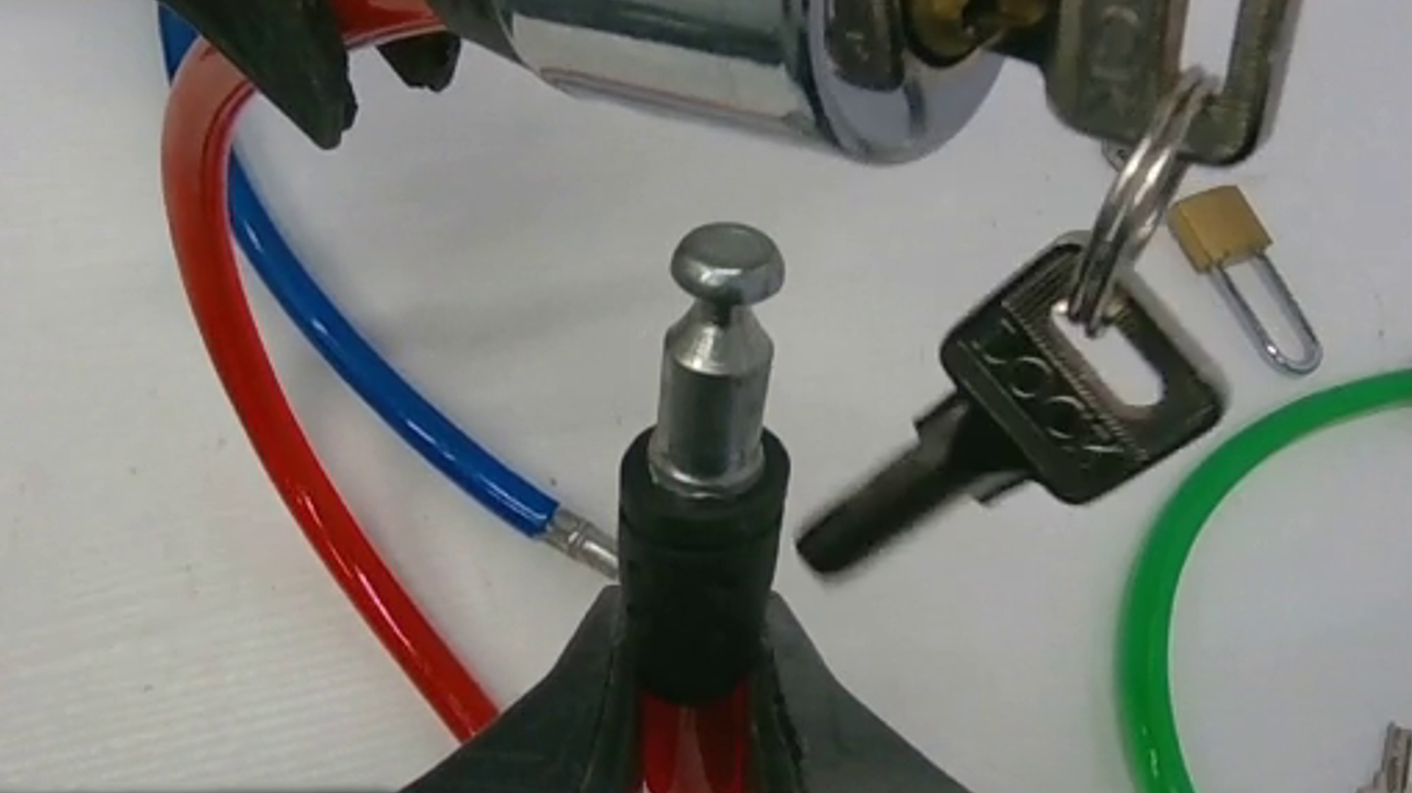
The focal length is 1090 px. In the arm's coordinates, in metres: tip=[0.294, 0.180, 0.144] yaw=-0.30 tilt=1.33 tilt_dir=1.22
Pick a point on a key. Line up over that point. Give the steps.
Key: pixel (1391, 777)
Going straight down, the gripper lands at: (695, 619)
Error right in the image ≈ 0.230 m
Error up in the image ≈ 0.012 m, after correcting for the viewing angle (in raw pixels, the point is below the landing spot)
Image right, in the arm's axes = (cos(yaw), sin(yaw)) = (cos(-0.30), sin(-0.30)) = (0.955, -0.296)
Image up, in the arm's axes = (-sin(yaw), cos(yaw)) = (0.296, 0.955)
Move = error right × image right + error up × image up = 0.230 × (0.955, -0.296) + 0.012 × (0.296, 0.955) = (0.223, -0.057) m
Target = tip + move = (0.294, 0.180) + (0.223, -0.057) = (0.517, 0.123) m
Length of the move = √(0.223² + (-0.057)²) = 0.230 m
Lined up before moving (within 0.02 m)? 0.230 ≥ 0.02, so no
